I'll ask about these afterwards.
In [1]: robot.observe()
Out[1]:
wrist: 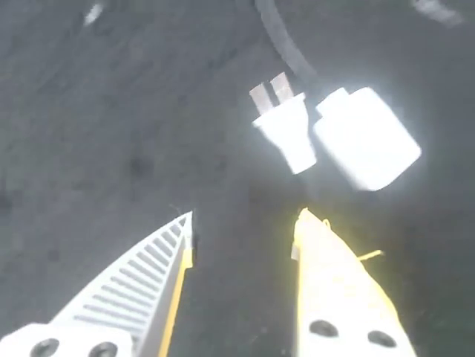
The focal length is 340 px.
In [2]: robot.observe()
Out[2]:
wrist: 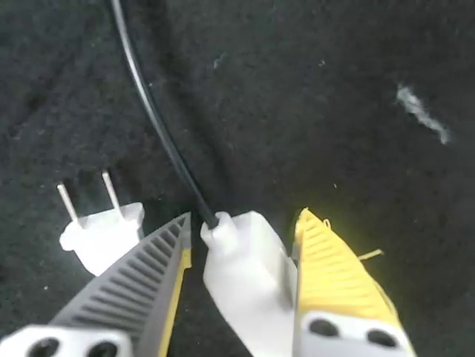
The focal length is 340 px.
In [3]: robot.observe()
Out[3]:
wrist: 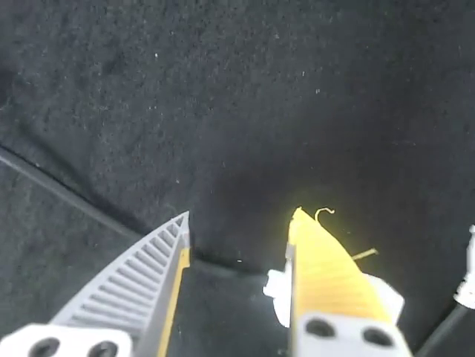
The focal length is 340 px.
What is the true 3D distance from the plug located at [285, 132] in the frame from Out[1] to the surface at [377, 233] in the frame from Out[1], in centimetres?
Estimated: 8.0 cm.

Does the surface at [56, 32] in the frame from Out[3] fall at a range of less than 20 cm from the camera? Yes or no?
Yes

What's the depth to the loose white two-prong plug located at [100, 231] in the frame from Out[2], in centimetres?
The depth is 10.3 cm.

